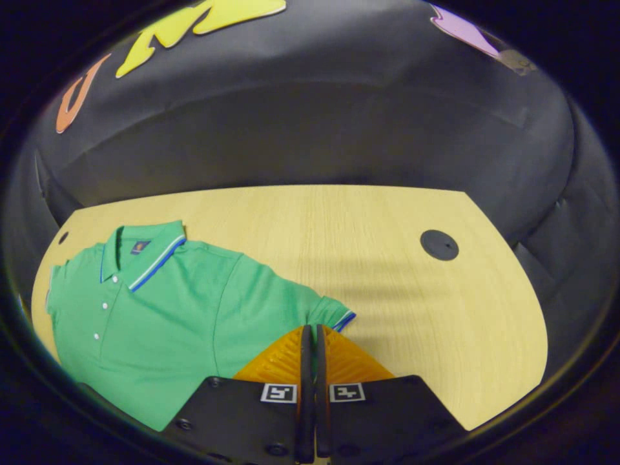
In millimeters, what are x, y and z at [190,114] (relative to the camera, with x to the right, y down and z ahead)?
(-186, -210, 232)

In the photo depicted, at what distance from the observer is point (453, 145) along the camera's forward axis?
0.830ft

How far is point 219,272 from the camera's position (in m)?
0.204

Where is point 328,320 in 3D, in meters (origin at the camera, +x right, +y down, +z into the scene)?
(0.015, 0.079, 0.152)

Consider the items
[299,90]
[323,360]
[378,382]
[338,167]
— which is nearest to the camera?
[378,382]

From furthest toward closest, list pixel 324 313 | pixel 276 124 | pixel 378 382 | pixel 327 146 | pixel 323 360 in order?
pixel 327 146 > pixel 276 124 > pixel 324 313 > pixel 323 360 > pixel 378 382

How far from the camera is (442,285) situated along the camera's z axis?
17.1 cm

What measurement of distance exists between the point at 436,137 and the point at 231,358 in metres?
0.407

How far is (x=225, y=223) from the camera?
10.43 inches

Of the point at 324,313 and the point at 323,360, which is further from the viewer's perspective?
the point at 324,313

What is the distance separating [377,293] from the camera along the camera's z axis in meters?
0.172

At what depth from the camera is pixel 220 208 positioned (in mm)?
294

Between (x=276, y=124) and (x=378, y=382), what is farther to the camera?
(x=276, y=124)

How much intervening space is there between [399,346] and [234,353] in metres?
0.135

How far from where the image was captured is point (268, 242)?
23.2 centimetres

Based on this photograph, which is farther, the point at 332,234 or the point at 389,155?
the point at 389,155

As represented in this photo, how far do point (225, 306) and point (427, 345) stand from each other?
0.185 metres

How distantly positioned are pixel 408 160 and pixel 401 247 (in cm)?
18.1

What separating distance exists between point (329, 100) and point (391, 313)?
293 millimetres

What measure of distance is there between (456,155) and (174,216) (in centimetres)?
48.5

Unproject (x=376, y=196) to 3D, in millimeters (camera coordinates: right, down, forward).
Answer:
(101, -62, 300)

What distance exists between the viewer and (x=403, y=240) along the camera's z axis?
0.224 m

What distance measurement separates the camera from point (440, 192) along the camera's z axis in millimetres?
312
